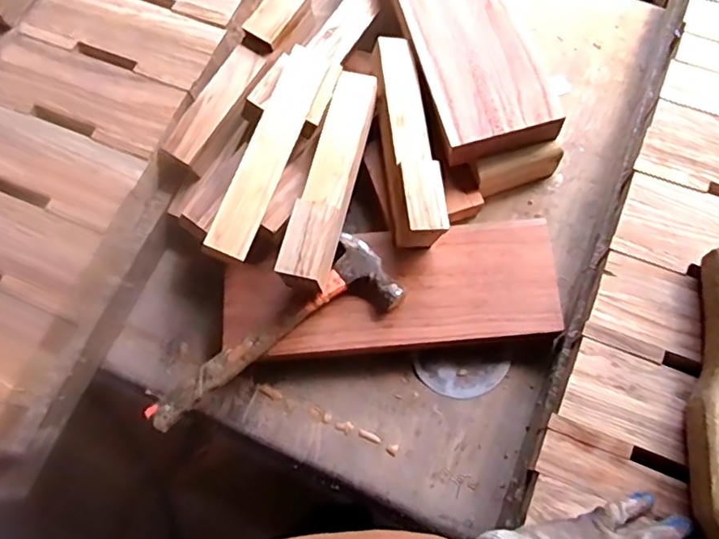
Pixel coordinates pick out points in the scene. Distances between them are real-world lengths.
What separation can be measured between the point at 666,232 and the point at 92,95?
684 mm

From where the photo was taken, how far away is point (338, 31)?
73.8cm

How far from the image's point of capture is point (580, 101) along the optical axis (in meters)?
0.762

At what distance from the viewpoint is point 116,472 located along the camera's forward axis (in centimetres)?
124.9

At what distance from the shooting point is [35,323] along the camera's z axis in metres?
0.658

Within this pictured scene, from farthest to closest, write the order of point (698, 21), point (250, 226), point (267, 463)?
1. point (267, 463)
2. point (698, 21)
3. point (250, 226)

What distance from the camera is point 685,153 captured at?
0.625m

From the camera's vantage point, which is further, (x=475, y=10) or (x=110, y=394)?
(x=110, y=394)

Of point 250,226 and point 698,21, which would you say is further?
point 698,21

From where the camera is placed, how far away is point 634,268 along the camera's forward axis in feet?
1.943

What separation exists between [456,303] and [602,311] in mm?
154

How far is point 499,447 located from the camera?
645mm

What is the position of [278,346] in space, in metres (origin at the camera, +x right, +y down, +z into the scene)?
(-0.089, 0.085, 0.656)

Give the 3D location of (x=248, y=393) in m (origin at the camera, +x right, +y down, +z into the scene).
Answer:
(-0.128, 0.144, 0.690)

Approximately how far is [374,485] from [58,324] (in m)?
0.388

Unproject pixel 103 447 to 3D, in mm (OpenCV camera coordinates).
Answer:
(-531, 372, 1259)

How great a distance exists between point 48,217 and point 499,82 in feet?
1.759

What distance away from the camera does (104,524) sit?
122.3 cm

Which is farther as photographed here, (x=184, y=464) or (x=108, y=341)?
(x=184, y=464)

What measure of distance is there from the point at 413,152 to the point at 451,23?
17.9 centimetres

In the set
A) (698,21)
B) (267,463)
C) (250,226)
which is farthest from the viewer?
(267,463)

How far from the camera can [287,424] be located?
0.676 m

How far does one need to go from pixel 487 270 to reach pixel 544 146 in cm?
16.5
